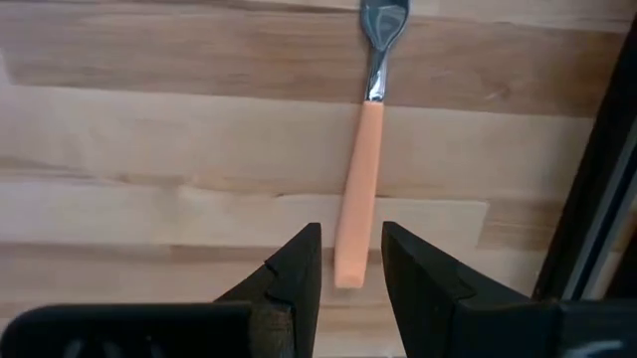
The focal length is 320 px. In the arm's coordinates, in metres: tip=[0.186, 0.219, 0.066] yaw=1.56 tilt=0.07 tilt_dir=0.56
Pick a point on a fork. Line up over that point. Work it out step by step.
Fork: pixel (360, 170)
Going straight down, the gripper lands at: (338, 155)
Gap right in the image ≈ 0.013 m
Gap up in the image ≈ -0.010 m
Image right, in the arm's axes = (cos(yaw), sin(yaw)) = (cos(1.56), sin(1.56)) = (0.011, 1.000)
Image up, in the arm's axes = (-sin(yaw), cos(yaw)) = (-1.000, 0.011)
Move = gap right · image right + gap up · image up = 0.013 · (0.011, 1.000) + (-0.010) · (-1.000, 0.011) = (0.010, 0.013) m
New position = tip + move = (0.186, 0.219) + (0.010, 0.013) = (0.196, 0.232) m
Distance to move = √(0.010² + 0.013²) = 0.016 m
Lined up to begin with (within 0.02 m)? 0.016 < 0.02, so yes
